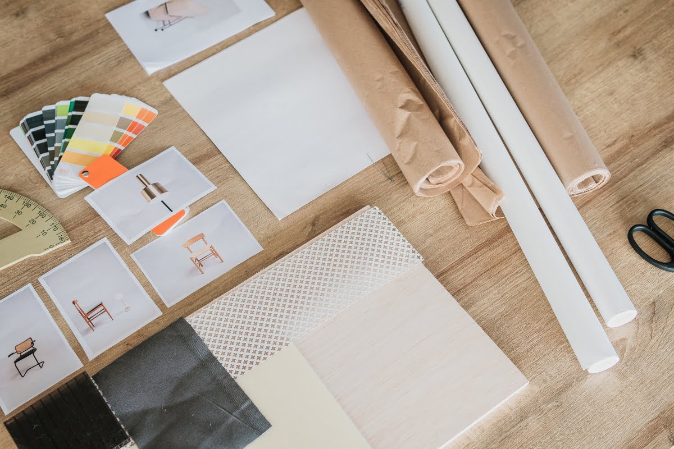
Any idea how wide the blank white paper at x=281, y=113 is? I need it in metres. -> ~0.214 metres
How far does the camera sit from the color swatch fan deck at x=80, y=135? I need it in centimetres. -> ~107.0 centimetres
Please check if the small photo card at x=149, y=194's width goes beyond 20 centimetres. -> no
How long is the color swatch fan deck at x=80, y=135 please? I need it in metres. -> ~0.183 metres
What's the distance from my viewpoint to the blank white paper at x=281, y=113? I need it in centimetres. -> ~112.2 centimetres
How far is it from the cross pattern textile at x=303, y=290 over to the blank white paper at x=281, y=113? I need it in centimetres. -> ~28.1 centimetres
